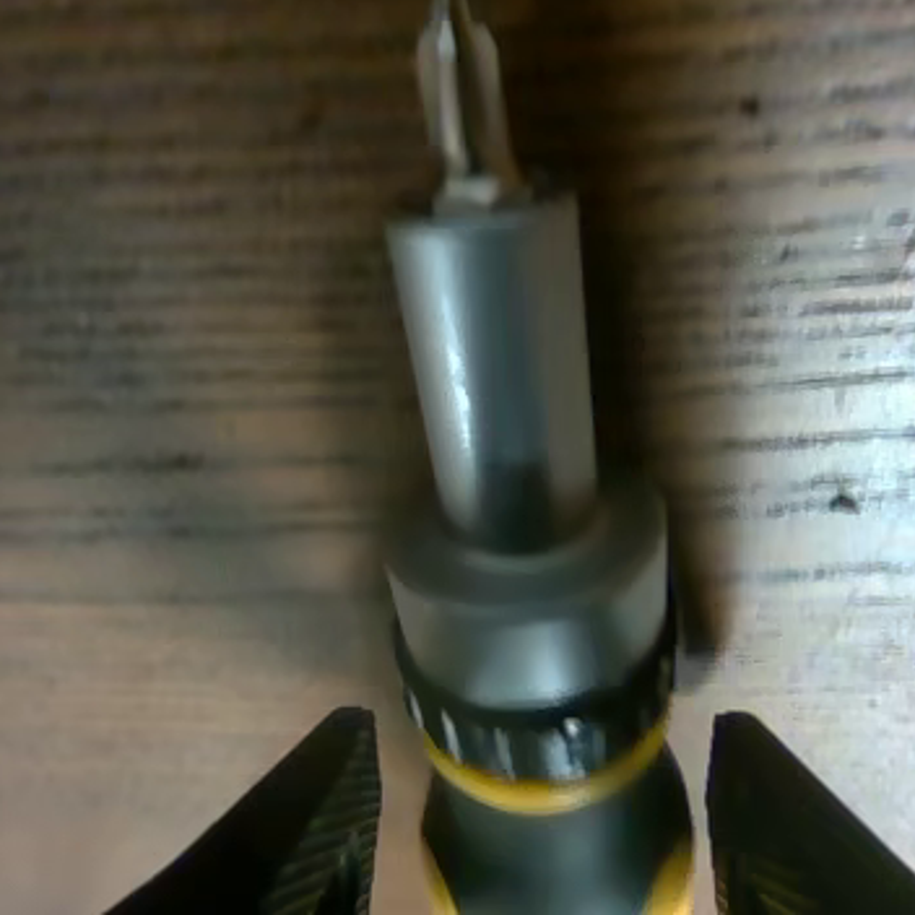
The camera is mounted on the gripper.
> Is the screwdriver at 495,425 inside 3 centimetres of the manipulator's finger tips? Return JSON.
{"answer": false}
